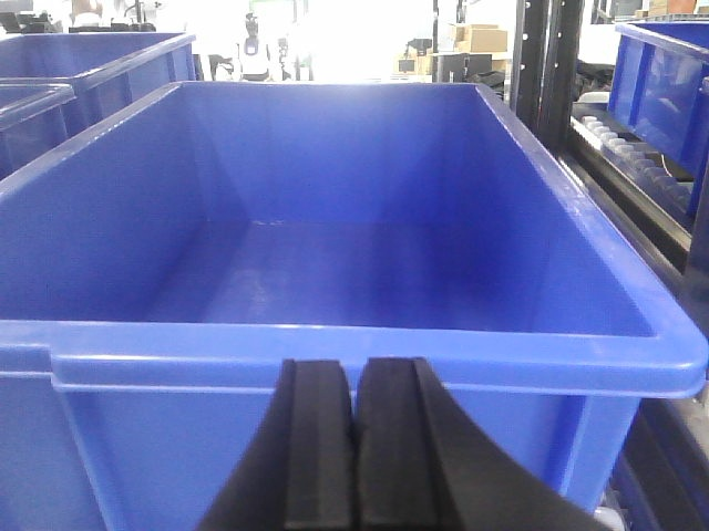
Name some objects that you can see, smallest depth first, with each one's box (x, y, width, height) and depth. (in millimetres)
- blue plastic bin: [0, 83, 707, 448], 543 mm
- blue plastic bin: [0, 85, 74, 94], 555 mm
- blue plastic bin: [0, 32, 195, 104], 713 mm
- blue plastic bin: [609, 22, 100, 194], 871 mm

